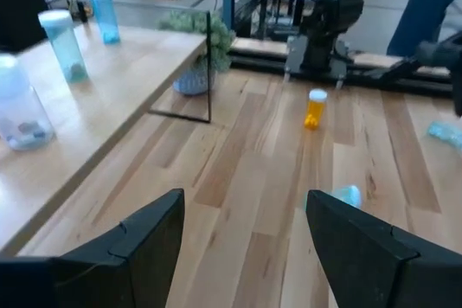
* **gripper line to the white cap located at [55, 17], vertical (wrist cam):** 87 mm up
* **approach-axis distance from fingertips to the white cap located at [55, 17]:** 187 mm
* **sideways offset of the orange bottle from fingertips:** 131 mm right
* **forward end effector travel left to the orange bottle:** 346 mm
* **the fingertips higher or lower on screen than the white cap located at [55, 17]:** lower
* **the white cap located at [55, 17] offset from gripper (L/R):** 168 mm left
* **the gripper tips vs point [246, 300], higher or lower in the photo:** higher
